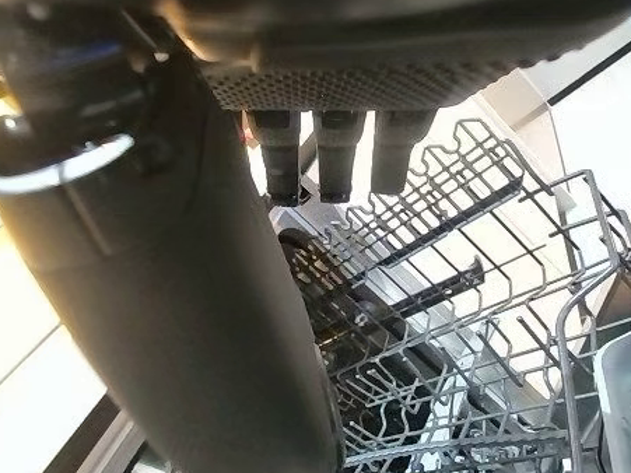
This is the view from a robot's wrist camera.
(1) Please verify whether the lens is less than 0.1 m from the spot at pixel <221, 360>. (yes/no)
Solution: yes
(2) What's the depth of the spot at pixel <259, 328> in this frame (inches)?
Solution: Depth: 2.7 in.
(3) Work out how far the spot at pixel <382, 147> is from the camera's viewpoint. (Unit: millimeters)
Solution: Somewhere near 145 mm.
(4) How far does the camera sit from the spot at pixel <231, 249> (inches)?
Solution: Depth: 2.5 in.
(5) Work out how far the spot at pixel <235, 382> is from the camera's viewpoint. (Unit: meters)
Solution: 0.070 m or so.
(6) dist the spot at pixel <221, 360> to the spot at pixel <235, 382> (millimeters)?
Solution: Estimated: 6 mm.
